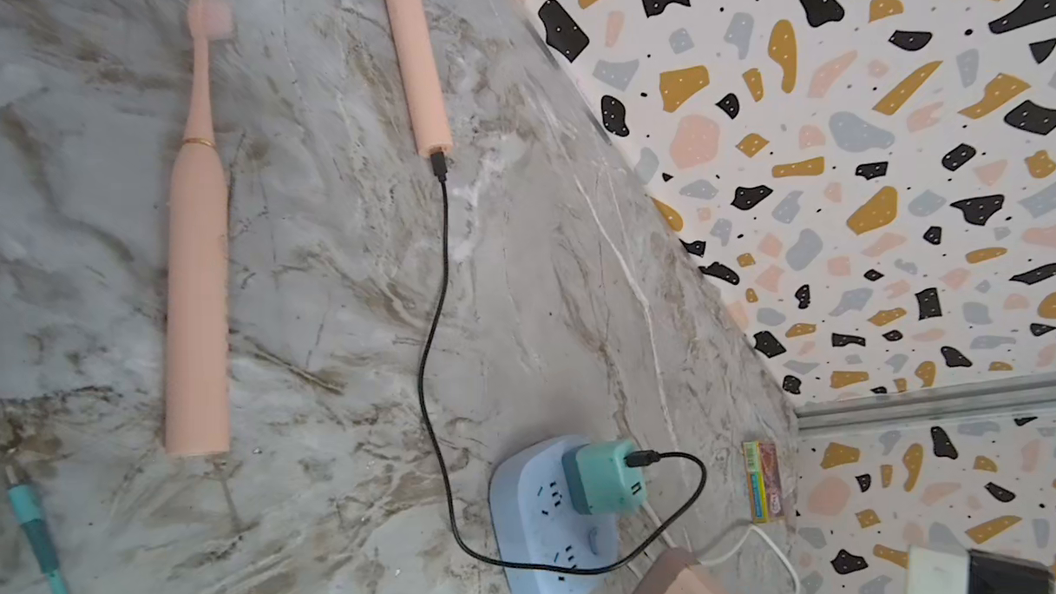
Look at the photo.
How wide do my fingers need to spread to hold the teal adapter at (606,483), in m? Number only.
0.049

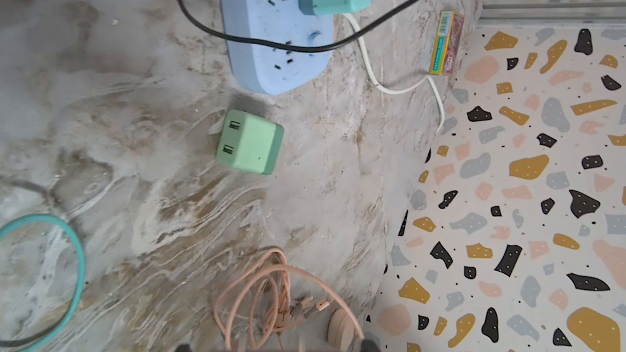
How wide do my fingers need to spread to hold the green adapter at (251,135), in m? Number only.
0.049

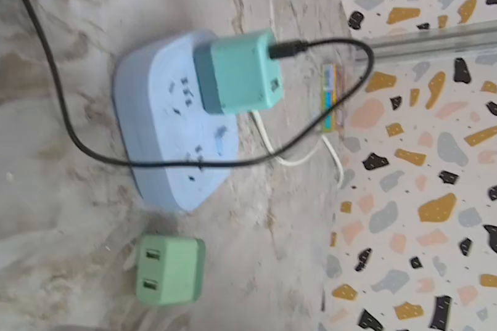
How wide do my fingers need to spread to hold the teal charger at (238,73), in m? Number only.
0.050

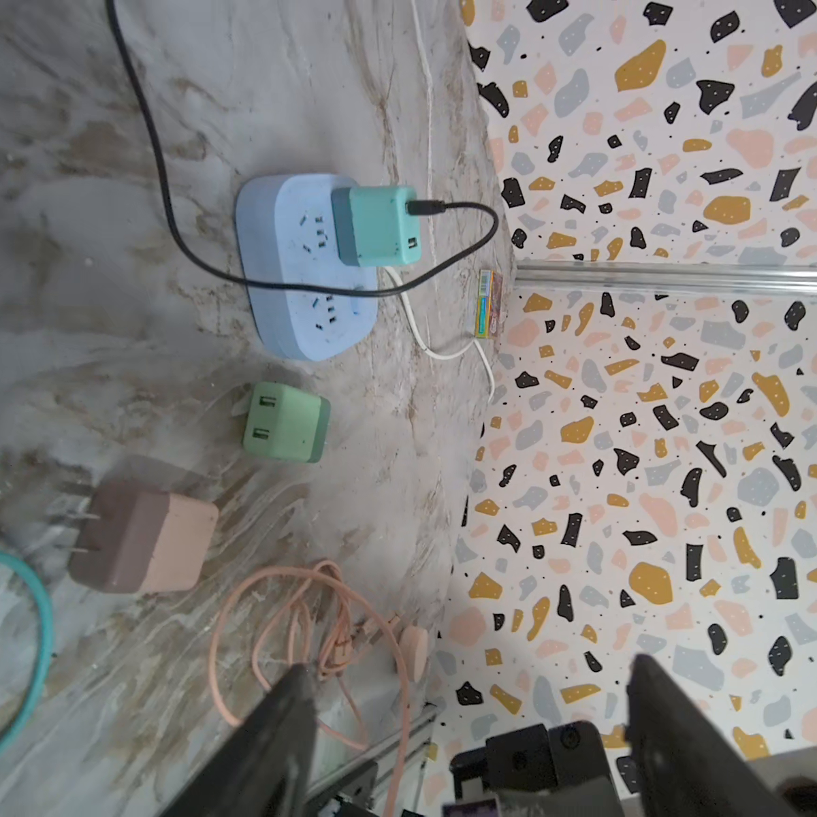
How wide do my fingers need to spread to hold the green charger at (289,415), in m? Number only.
0.047

